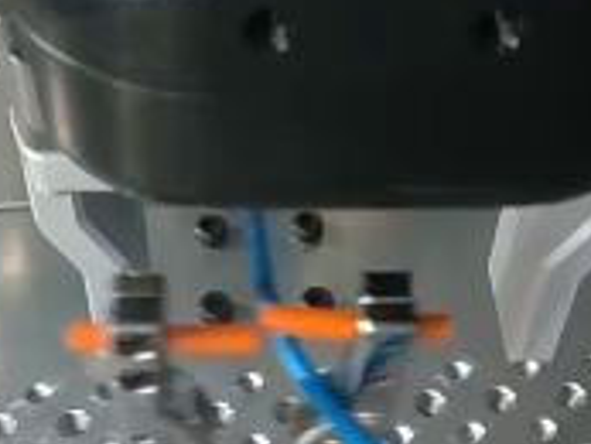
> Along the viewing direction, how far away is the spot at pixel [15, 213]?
33 centimetres.
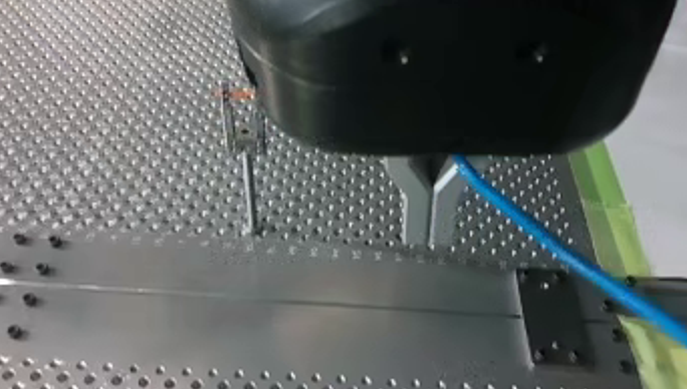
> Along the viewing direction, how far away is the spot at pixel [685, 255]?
59 centimetres.
